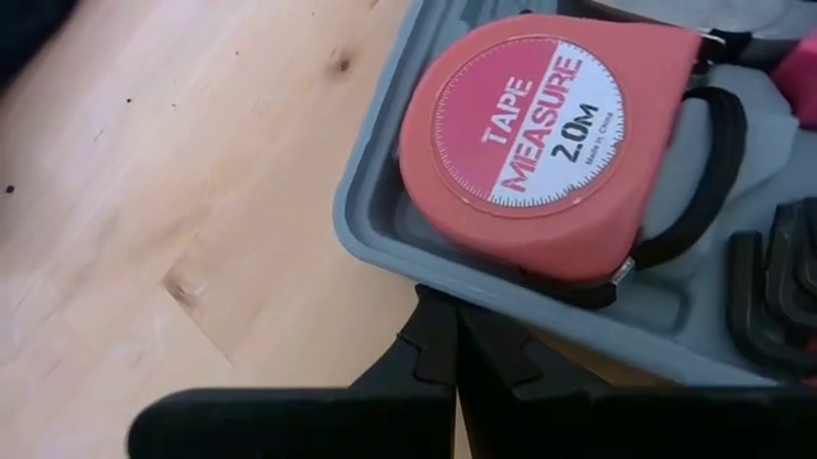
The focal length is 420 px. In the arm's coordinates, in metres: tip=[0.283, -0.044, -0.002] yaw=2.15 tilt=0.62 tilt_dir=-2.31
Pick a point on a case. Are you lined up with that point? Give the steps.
Case: at (402, 260)
Going straight down, the gripper lands at: (453, 308)
Offset right in the picture ≈ -0.008 m
Offset up in the picture ≈ 0.009 m
Picture right, in the arm's axes = (cos(yaw), sin(yaw)) = (cos(2.15), sin(2.15)) = (-0.547, 0.837)
Picture up, in the arm's axes = (-sin(yaw), cos(yaw)) = (-0.837, -0.547)
Move = offset right × picture right + offset up × picture up = -0.008 × (-0.547, 0.837) + 0.009 × (-0.837, -0.547) = (-0.003, -0.012) m
Goal = tip + move = (0.283, -0.044) + (-0.003, -0.012) = (0.280, -0.056) m
Distance to move = √((-0.003)² + (-0.012)²) = 0.012 m
Lined up (within 0.02 m)? 0.012 < 0.02, so yes
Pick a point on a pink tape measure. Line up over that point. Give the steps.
Pink tape measure: at (536, 140)
Going straight down, the gripper lands at: (453, 308)
Offset right in the picture ≈ 0.021 m
Offset up in the picture ≈ 0.029 m
Picture right, in the arm's axes = (cos(yaw), sin(yaw)) = (cos(2.15), sin(2.15)) = (-0.547, 0.837)
Picture up, in the arm's axes = (-sin(yaw), cos(yaw)) = (-0.837, -0.547)
Move = offset right × picture right + offset up × picture up = 0.021 × (-0.547, 0.837) + 0.029 × (-0.837, -0.547) = (-0.036, 0.002) m
Goal = tip + move = (0.283, -0.044) + (-0.036, 0.002) = (0.247, -0.042) m
Distance to move = √((-0.036)² + 0.002²) = 0.036 m
Lined up to begin with (within 0.02 m)? 0.036 ≥ 0.02, so no
